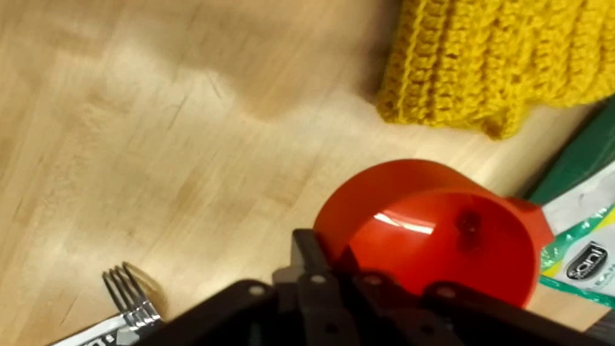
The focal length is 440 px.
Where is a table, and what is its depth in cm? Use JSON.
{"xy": [68, 168], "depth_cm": 29.3}
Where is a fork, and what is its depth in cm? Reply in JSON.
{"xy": [127, 295], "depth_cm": 34.5}
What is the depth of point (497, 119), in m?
0.26
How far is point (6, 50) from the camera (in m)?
0.25
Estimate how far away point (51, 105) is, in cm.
27.1
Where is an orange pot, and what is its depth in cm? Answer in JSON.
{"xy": [435, 241], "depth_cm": 19.1}
